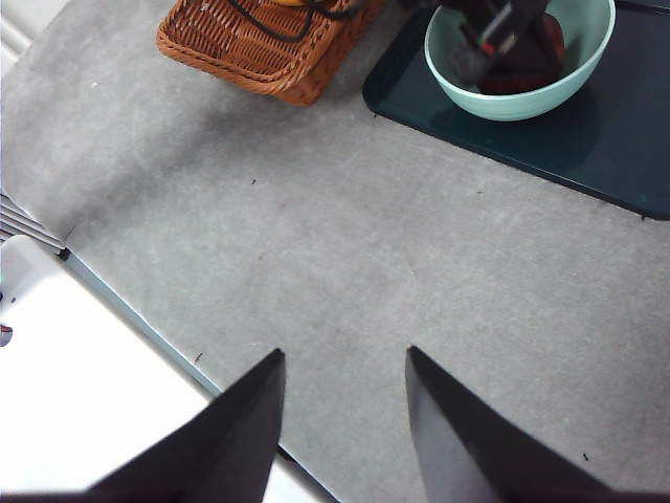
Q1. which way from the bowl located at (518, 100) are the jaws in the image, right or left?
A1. Left

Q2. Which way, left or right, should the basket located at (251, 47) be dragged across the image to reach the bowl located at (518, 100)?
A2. Right

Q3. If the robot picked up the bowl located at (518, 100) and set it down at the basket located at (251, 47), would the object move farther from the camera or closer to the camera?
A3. Farther

